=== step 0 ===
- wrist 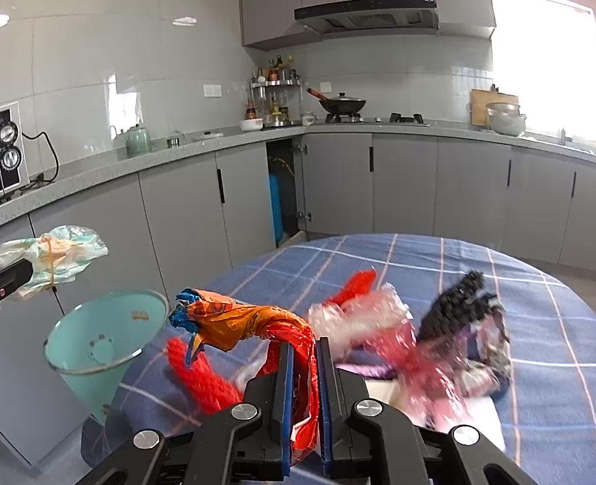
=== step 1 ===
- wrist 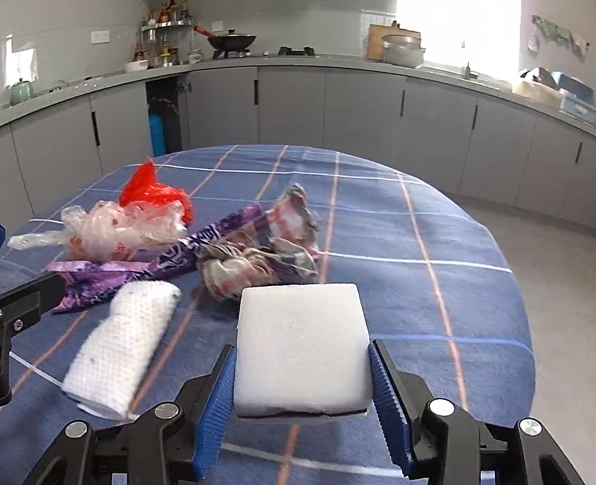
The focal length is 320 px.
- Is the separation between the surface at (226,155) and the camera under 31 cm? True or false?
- false
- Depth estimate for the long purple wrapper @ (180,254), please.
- around 24.2 cm
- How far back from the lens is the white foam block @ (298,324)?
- around 12.5 cm
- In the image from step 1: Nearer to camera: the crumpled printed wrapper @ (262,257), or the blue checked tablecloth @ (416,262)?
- the crumpled printed wrapper
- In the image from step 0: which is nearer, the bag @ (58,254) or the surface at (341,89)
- the bag @ (58,254)
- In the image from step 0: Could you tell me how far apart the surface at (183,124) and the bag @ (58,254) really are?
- around 178.4 cm
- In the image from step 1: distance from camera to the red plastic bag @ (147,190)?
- around 27.5 cm
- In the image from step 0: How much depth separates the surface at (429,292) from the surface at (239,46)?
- around 165.8 cm
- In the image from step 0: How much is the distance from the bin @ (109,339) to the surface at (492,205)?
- around 186.6 cm
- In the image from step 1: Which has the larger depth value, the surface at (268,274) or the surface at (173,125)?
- the surface at (173,125)
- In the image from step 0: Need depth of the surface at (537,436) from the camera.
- around 17.3 cm
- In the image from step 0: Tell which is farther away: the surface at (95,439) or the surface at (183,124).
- the surface at (183,124)
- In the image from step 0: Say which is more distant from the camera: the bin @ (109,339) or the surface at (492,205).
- the surface at (492,205)
